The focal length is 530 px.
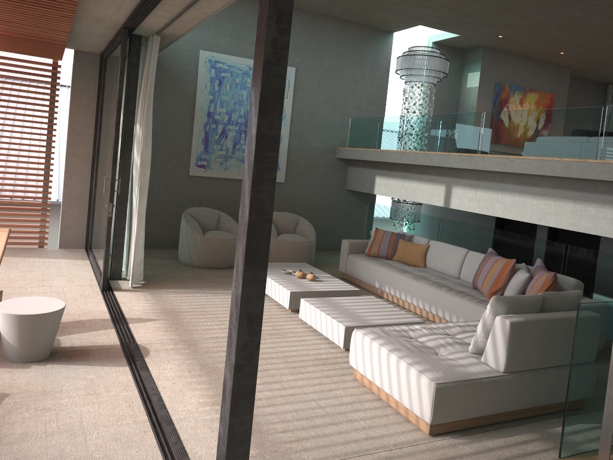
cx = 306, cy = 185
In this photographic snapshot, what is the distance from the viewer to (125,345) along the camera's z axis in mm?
4385

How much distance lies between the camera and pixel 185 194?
8.74 m

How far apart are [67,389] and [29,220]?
4961 millimetres

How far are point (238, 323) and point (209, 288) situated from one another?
13.7 ft

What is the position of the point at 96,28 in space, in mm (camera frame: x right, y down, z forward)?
(-2434, -1822, 6136)

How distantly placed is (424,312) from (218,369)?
2.86 meters

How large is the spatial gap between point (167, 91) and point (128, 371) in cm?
544

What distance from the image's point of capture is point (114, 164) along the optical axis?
582 centimetres

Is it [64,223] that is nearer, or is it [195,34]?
[64,223]

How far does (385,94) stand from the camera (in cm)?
1032

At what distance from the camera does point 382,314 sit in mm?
5198

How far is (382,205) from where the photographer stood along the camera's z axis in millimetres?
9892

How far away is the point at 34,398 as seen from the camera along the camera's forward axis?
340 cm

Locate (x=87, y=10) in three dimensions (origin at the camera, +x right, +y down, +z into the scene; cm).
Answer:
(-221, -176, 532)

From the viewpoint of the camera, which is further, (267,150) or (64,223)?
(64,223)

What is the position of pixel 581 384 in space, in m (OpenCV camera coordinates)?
(1.72, 1.24, 3.30)

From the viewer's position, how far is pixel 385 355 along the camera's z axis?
3.76 metres

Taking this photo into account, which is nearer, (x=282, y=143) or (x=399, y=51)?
(x=282, y=143)

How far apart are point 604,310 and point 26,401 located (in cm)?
371

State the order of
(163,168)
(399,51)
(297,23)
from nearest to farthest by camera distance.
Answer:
(163,168), (297,23), (399,51)

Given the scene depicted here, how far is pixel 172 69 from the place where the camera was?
847 centimetres

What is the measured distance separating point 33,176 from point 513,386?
10348 millimetres

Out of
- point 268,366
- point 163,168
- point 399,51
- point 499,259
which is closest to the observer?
point 268,366
